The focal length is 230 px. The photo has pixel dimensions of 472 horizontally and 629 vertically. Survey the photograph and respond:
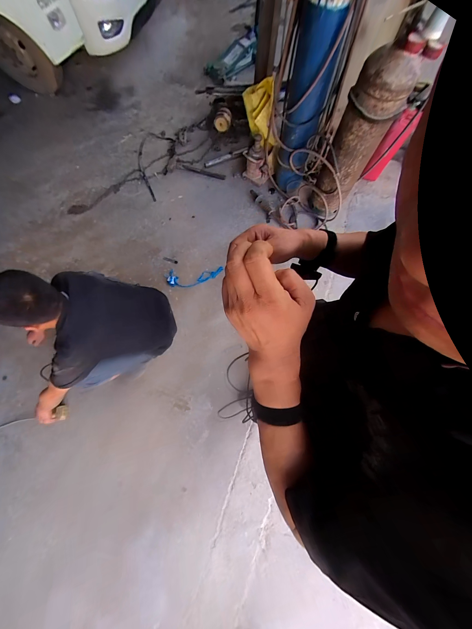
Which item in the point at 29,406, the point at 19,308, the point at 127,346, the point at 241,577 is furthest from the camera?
the point at 29,406

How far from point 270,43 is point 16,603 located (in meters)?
3.54

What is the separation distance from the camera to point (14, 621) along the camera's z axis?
106.9cm

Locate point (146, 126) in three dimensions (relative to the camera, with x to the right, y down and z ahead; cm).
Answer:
(-76.6, -161.4, 195.3)

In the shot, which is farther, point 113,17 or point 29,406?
point 113,17

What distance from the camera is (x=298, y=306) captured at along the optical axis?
0.23 meters

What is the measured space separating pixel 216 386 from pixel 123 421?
57.8 cm

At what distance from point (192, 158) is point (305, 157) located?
0.95 m

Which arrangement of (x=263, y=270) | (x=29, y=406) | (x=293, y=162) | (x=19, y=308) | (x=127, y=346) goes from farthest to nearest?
(x=293, y=162) → (x=29, y=406) → (x=127, y=346) → (x=19, y=308) → (x=263, y=270)

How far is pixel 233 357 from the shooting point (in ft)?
4.78

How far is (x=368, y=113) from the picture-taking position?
1.07m

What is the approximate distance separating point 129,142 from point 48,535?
2.67m

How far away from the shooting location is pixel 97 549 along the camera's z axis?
116.7cm

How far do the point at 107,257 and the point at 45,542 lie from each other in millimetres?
1628

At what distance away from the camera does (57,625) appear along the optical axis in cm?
107.5

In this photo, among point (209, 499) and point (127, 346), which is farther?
point (209, 499)

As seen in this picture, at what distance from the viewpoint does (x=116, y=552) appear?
1163 mm

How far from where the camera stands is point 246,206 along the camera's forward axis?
1767mm

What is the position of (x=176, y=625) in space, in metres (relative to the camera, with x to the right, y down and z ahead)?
(-0.280, 1.461, 1.071)

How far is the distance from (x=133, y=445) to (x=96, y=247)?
1307mm

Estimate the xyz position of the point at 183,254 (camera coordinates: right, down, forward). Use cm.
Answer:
(-38.5, -44.1, 167.5)

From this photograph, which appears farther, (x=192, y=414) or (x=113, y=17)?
(x=113, y=17)

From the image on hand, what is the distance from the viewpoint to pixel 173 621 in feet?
3.53
